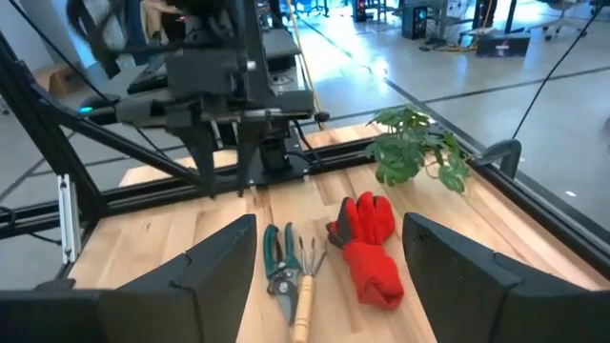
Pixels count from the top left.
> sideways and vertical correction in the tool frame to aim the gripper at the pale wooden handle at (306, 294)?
left by 0.2in; down by 8.9in
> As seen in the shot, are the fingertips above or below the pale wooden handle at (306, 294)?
above
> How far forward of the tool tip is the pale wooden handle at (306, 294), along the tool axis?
8.5in
